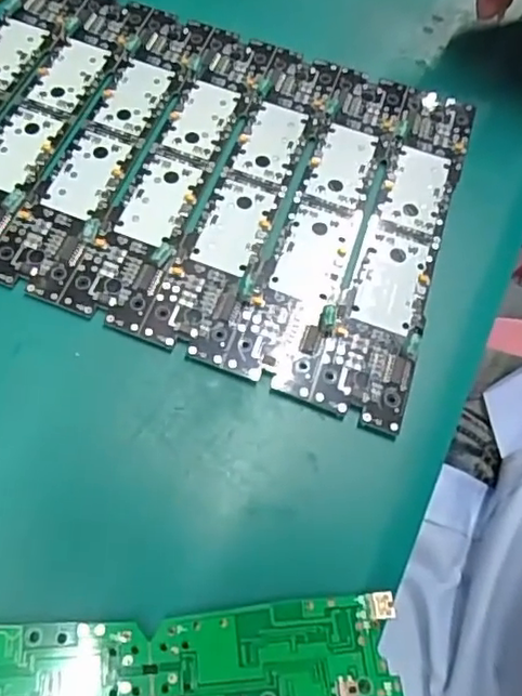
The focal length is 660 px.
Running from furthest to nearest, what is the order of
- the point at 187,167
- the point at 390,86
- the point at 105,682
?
the point at 390,86 > the point at 187,167 > the point at 105,682

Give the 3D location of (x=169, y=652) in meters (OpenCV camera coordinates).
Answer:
(-0.024, 0.077, 0.181)

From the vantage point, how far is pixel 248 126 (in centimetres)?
25.4

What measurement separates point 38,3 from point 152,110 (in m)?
0.079

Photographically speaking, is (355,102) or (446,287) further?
(355,102)

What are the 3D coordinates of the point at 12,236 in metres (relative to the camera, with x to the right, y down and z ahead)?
(-0.086, -0.039, 0.221)

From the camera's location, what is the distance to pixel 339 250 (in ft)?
0.777

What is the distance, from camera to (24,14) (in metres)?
0.262

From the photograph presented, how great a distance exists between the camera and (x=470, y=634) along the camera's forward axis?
1.101 feet

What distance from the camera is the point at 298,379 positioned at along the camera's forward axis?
0.216 metres

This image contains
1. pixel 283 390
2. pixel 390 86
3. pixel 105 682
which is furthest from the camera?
pixel 390 86

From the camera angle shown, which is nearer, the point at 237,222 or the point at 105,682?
the point at 105,682

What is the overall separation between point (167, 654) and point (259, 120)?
18.6 centimetres

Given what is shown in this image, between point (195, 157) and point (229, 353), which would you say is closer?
point (229, 353)

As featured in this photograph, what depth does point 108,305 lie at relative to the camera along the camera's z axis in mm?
217

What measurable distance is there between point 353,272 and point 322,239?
0.016 m

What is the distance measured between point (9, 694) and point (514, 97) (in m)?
0.276

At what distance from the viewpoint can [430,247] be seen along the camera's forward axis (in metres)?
0.241

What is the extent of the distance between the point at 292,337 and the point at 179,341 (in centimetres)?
3.7

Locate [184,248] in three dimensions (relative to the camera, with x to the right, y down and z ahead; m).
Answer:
(-0.027, -0.035, 0.229)

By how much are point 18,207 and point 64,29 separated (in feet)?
0.298

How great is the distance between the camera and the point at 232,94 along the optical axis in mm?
260

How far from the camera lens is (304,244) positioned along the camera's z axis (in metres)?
0.236
